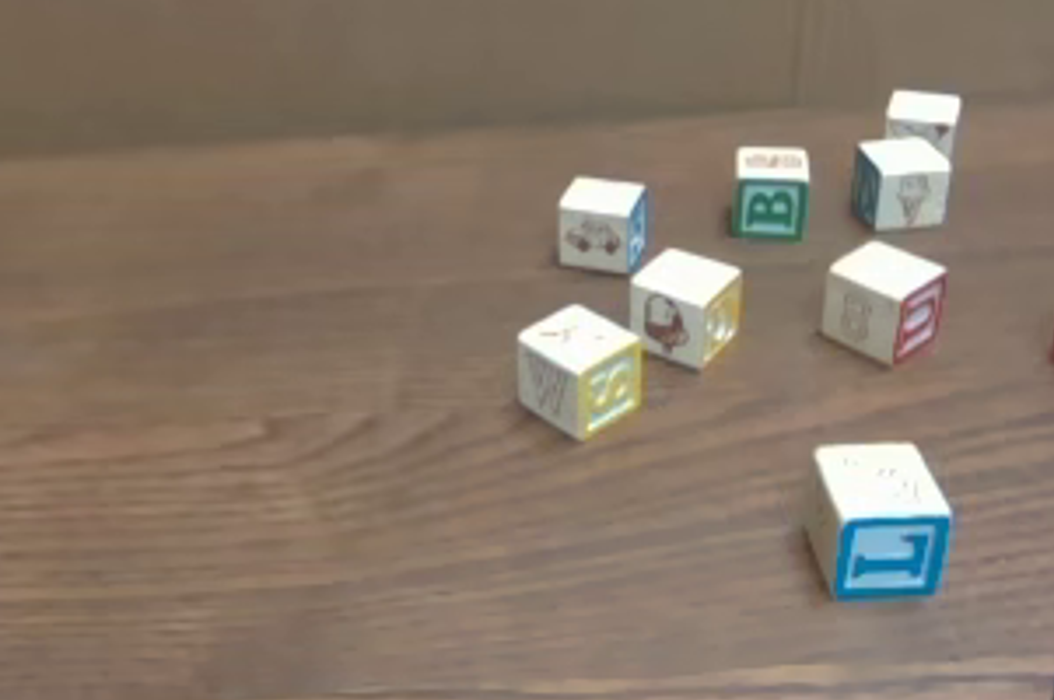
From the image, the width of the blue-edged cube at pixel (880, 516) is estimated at 3.4 cm.
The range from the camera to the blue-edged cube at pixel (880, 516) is 30.4 cm.
